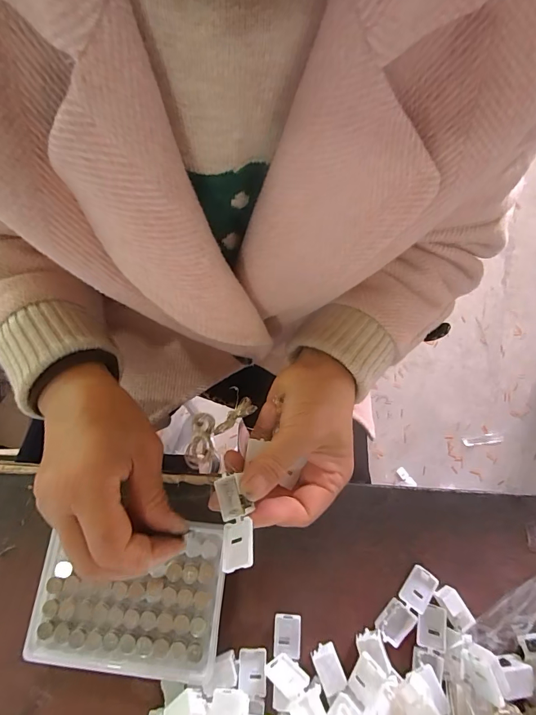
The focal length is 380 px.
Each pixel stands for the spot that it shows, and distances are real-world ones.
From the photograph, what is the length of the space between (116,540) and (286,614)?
161 mm

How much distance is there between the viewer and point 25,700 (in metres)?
0.279

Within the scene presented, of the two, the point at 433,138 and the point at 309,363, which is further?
the point at 309,363

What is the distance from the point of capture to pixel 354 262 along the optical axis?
0.824 ft

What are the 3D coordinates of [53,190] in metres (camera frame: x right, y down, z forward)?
(-0.116, -0.090, 0.207)

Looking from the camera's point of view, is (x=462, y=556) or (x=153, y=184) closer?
(x=153, y=184)

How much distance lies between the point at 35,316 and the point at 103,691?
274 millimetres

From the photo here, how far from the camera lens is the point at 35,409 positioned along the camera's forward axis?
26.3 cm

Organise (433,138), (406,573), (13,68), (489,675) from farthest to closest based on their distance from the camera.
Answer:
(406,573) > (489,675) > (433,138) > (13,68)

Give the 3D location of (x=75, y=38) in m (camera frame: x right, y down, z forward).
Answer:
(-0.072, -0.120, 0.144)

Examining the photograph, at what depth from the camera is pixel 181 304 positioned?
233 mm

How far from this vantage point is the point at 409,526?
0.302m

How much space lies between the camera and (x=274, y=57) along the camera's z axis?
0.168 metres

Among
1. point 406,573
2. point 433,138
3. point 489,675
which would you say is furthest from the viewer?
point 406,573

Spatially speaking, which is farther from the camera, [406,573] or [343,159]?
[406,573]

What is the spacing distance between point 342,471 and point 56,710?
26.8cm

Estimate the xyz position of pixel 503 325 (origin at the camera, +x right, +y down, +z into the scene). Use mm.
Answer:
(679, -93, 1108)

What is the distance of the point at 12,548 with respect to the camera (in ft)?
1.003

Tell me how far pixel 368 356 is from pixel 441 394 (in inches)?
34.84

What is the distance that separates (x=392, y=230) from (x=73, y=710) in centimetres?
39.7

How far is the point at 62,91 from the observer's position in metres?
0.187

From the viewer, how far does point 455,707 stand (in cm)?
25.6

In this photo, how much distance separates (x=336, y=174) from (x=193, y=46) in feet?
0.282
